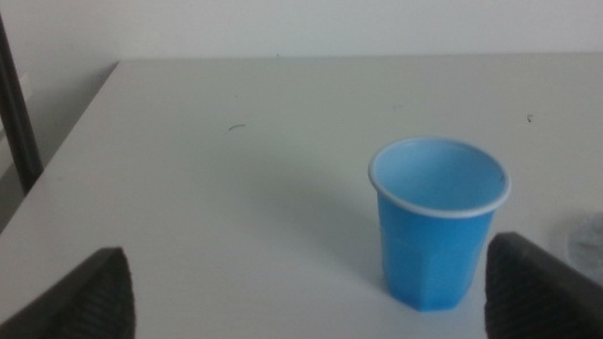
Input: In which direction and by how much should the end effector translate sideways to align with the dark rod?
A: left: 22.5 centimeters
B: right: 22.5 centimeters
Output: A
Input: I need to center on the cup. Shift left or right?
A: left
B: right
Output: B
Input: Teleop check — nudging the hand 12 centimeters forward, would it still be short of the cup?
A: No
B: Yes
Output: B
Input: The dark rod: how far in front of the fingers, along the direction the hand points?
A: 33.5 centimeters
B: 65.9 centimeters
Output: A
